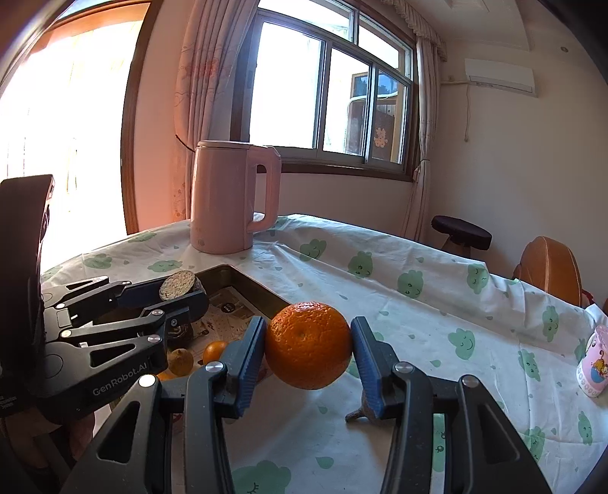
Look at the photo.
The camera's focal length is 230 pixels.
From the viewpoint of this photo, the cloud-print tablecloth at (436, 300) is 13 in away.
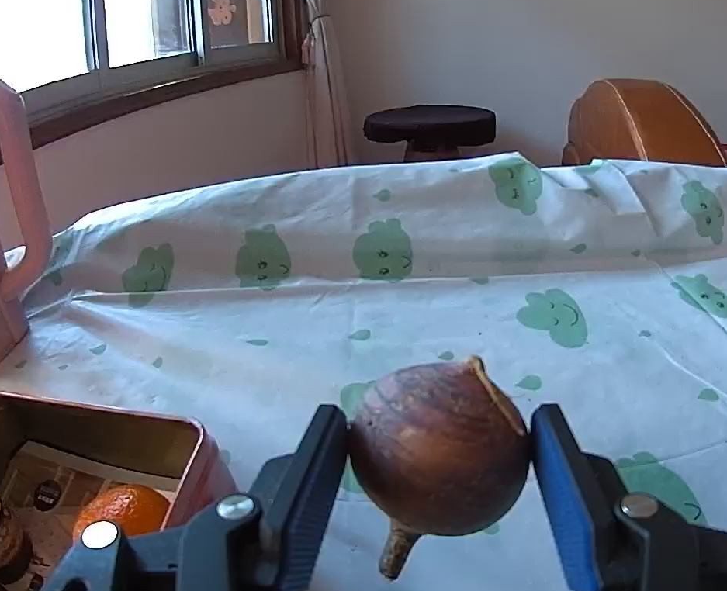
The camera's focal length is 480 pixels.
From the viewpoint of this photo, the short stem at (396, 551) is 5 in away.
